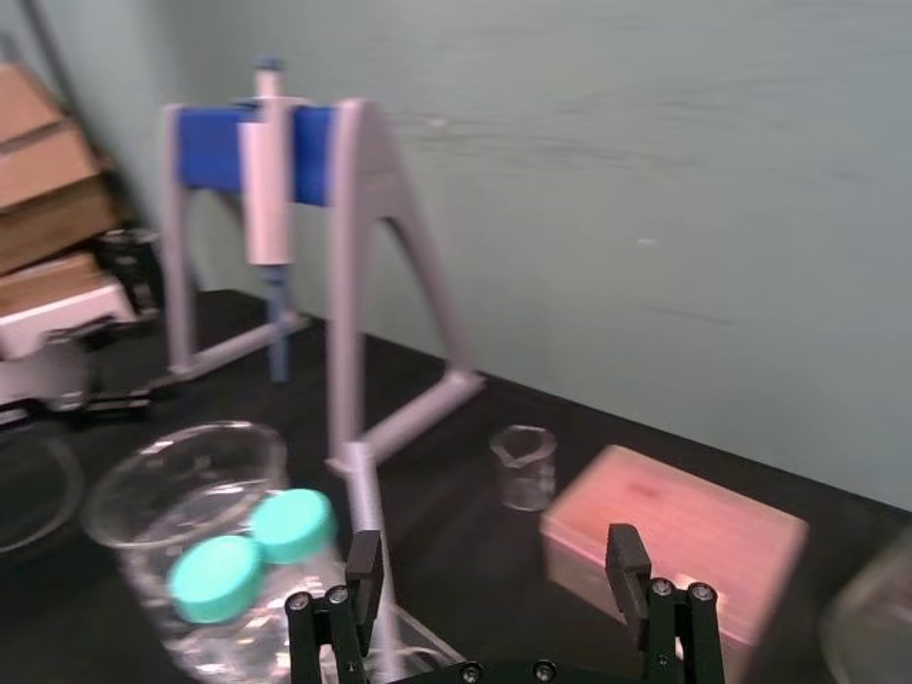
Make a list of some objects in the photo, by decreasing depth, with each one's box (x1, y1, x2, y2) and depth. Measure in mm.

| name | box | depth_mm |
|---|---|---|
| cardboard box | [0, 177, 117, 275] | 1542 |
| cardboard box | [0, 252, 103, 316] | 1537 |
| cardboard box | [0, 121, 98, 211] | 1465 |
| small glass beaker | [490, 425, 556, 512] | 412 |
| pipette stand | [162, 63, 483, 684] | 404 |
| small glass beaker | [84, 422, 286, 653] | 331 |
| cardboard box | [542, 446, 807, 684] | 310 |
| clear glass container | [822, 529, 912, 684] | 274 |
| bottle with turquoise cap | [249, 489, 345, 611] | 243 |
| bottle with turquoise cap | [168, 534, 288, 684] | 221 |

